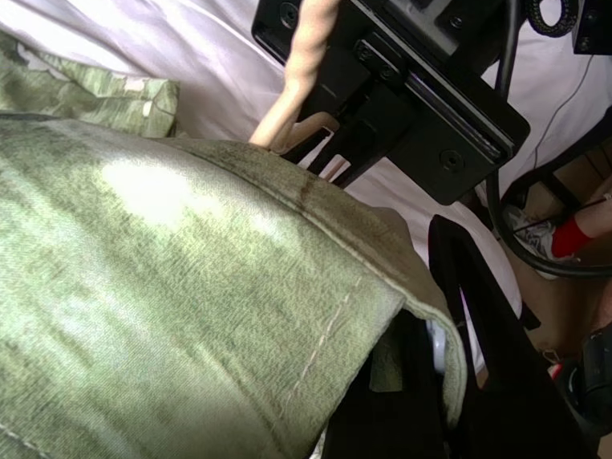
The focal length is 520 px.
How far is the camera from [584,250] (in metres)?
1.38

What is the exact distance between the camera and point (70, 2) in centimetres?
51.2

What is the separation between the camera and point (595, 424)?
47.1cm

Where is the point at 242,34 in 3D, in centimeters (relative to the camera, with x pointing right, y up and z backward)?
(-6.6, 21.0, -58.9)

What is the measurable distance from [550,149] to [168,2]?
0.90 metres

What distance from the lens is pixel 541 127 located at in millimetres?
1083

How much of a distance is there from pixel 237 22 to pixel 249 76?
0.224ft

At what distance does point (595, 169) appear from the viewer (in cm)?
138.1

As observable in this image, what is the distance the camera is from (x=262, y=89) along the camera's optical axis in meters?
0.57

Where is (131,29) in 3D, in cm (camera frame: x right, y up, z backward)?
(-16.3, 18.8, -52.9)

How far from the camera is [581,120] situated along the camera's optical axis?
1.10m

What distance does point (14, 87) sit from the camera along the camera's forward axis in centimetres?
44.7

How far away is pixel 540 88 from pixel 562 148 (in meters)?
0.18

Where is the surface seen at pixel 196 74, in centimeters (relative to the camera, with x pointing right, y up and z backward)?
(-10.6, 15.3, -54.3)

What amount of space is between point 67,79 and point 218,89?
136mm

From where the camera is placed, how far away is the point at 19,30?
479 millimetres
